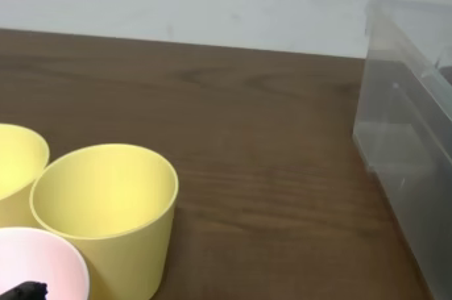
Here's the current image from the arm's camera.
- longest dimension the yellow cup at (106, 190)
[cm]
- 9.5cm
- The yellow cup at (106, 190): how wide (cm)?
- 6.3cm
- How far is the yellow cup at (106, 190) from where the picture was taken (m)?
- 0.274m
